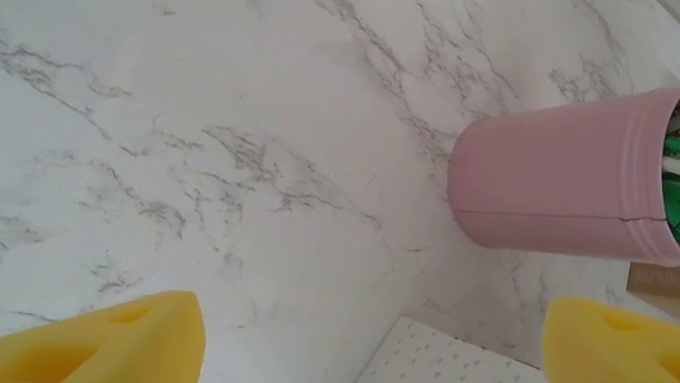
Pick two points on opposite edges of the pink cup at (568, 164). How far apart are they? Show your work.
Real span ≈ 9.4 cm
Opposite edges: (567, 105), (570, 253)
Apparent span = √((570 - 567)² + (253 - 105)²) = 148 px
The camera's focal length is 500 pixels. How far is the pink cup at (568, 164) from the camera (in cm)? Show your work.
Depth = focal length · real span / apparent span = 500 · 9.4 / 148 = 31.8 cm
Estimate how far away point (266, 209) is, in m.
0.295
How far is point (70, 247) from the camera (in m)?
0.239
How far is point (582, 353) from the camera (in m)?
0.079
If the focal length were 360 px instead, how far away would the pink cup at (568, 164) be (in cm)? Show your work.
Depth = focal length · real span / apparent span = 360 · 9.4 / 148 = 22.9 cm
